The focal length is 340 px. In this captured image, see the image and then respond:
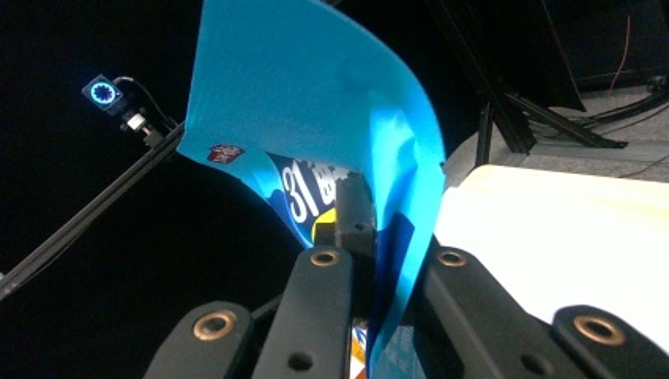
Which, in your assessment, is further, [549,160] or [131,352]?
[549,160]

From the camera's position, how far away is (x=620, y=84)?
4.070ft

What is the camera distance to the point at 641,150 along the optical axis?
3.714ft

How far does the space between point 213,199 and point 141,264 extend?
290 millimetres

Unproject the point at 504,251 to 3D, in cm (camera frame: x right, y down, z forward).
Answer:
(21.1, 7.8, 42.3)

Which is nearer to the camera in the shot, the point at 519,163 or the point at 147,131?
the point at 147,131

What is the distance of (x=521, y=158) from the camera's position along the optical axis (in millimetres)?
1467

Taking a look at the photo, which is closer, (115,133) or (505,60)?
(115,133)

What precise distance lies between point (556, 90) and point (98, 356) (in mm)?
1800

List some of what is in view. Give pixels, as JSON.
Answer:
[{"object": "pouch", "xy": [316, 95]}]

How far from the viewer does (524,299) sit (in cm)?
36.4

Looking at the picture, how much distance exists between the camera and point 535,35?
1.15 metres

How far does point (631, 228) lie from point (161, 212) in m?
1.08

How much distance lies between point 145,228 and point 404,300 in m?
1.12

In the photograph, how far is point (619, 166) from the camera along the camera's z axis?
1138 millimetres

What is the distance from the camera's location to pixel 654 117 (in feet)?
3.91

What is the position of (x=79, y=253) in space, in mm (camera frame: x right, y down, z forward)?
(-727, 184, 973)

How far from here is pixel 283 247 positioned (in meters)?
1.23
